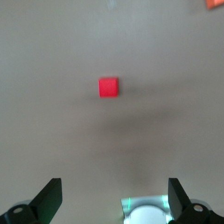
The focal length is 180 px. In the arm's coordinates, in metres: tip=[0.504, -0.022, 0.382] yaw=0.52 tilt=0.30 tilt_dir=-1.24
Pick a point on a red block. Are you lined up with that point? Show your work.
Red block: pixel (108, 87)
Where the gripper would land: (130, 85)
Offset right in the picture: about -0.056 m
Offset up in the picture: about 0.005 m
Picture right, in the arm's axes = (cos(yaw), sin(yaw)) = (cos(0.52), sin(0.52)) = (0.868, 0.497)
Picture up, in the arm's axes = (-sin(yaw), cos(yaw)) = (-0.497, 0.868)
Move = offset right * picture right + offset up * picture up = -0.056 * (0.868, 0.497) + 0.005 * (-0.497, 0.868) = (-0.051, -0.023) m
Goal = tip + move = (0.504, -0.022) + (-0.051, -0.023) = (0.453, -0.045) m
Length of the move = sqrt((-0.051)^2 + (-0.023)^2) = 0.056 m
Lined up (within 0.02 m)? 0.056 >= 0.02, so no
